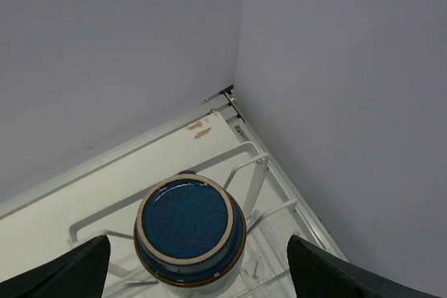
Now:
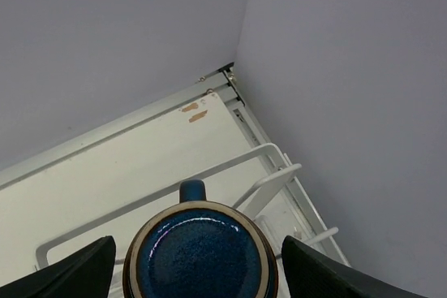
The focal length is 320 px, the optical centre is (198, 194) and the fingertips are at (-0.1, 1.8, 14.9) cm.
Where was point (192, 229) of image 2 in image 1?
[180, 193]
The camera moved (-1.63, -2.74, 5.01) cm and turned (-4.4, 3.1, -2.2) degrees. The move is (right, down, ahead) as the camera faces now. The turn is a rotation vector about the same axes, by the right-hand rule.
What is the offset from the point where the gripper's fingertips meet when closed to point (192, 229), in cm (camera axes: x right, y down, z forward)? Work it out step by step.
Match in image 1: (180, 193)
Lens distortion: small
Corrected for the turn = (180, 193) rotated by (4.4, -3.1, 2.2) degrees = (163, 167)
Parallax in y = 167 − 229 = -62 px
Pixels from centre = 167 − 194 = -27 px
Depth = (focal length × move down − pixels from centre × move ahead) / parallax = (320 × (-2.74) − (-27) × 5.01) / (-62) = (-876.8 − (-135.27)) / (-62) = -741.53 / (-62) = 12.0 cm
Right of the camera = (x − centre x) × depth / focal length = (192 − 198) × 12.0 / 320 = -0.2 cm
Down from the camera = (y − centre y) × depth / focal length = (229 − 194) × 12.0 / 320 = 1.3 cm
Offset = (right, down, depth) − fingertips = (-0.2, 1.3, 12.0) − (-0.1, 1.8, 14.9) = (-0.1, -0.5, -2.9) cm
If I closed now, would that point be between the fingertips? no
